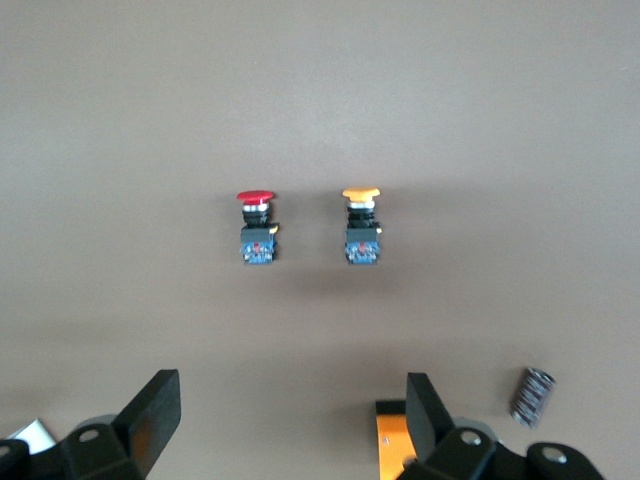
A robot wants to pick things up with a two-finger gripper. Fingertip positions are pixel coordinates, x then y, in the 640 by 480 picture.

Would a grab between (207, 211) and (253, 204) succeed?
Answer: No

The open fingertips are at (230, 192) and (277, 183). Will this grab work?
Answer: No

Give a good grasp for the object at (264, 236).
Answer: [[235, 227], [287, 225]]

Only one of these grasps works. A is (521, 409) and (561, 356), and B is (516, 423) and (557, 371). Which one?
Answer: B

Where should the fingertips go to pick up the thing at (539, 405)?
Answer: [[500, 386], [552, 403]]

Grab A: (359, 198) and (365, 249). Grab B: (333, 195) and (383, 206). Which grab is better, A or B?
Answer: B

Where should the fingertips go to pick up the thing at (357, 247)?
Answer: [[336, 225], [388, 223]]

